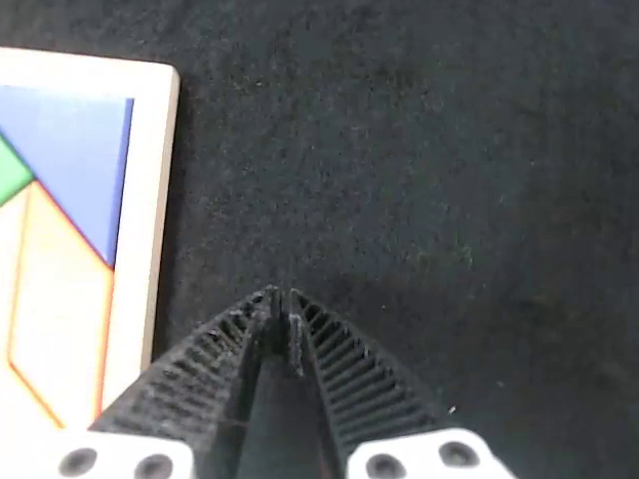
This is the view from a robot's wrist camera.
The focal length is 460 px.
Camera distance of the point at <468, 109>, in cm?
Roughly 14.1 cm from the viewpoint.
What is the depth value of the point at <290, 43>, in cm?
It's about 14.0 cm away.
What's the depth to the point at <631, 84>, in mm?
I'd estimate 144 mm.
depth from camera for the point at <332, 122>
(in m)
0.139 m from the camera.
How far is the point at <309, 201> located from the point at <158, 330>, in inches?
About 2.3 in, straight-line.
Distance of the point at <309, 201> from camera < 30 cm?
yes
